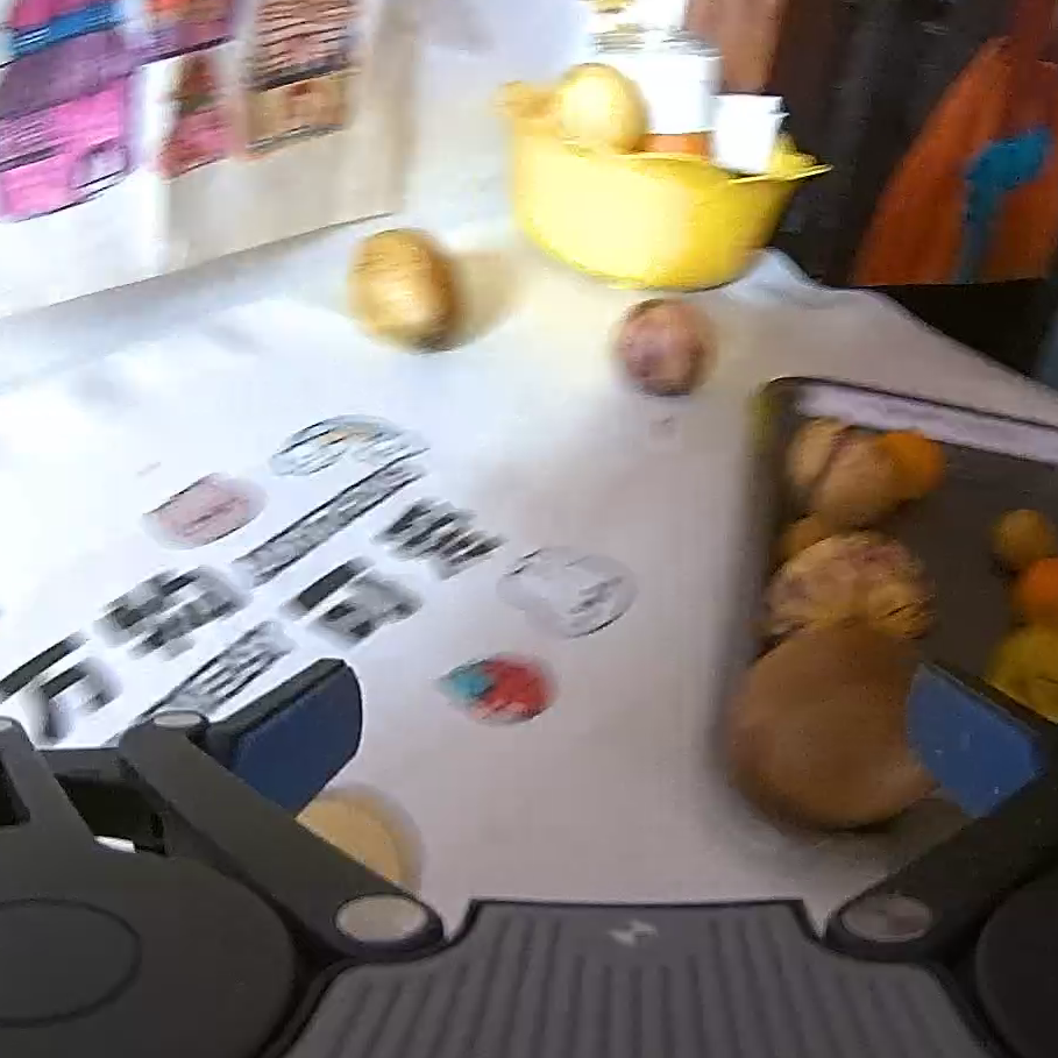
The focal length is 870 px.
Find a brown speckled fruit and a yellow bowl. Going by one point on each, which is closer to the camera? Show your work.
Brown speckled fruit: pixel (668, 342), depth ≈ 40.8 cm
Yellow bowl: pixel (641, 221), depth ≈ 48.9 cm
Depths: 40.8 < 48.9
Closer to the camera: brown speckled fruit
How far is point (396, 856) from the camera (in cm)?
18.7
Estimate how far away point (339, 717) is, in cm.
12.3
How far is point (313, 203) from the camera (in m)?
0.432
